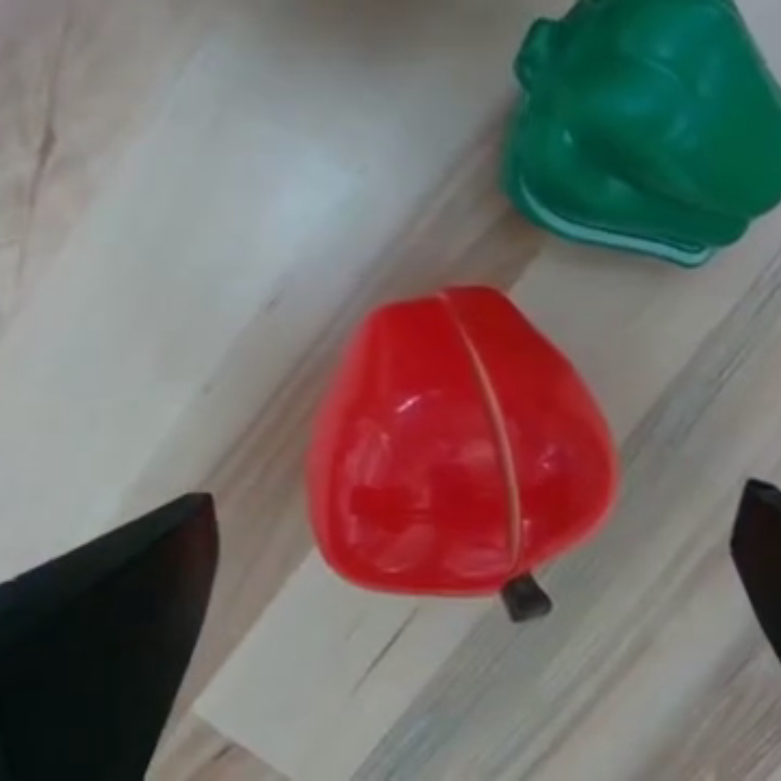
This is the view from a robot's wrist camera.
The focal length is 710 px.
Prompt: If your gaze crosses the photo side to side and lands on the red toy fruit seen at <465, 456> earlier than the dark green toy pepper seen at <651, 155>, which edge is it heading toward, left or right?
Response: right

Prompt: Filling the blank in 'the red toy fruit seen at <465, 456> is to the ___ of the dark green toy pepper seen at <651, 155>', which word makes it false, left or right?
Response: right

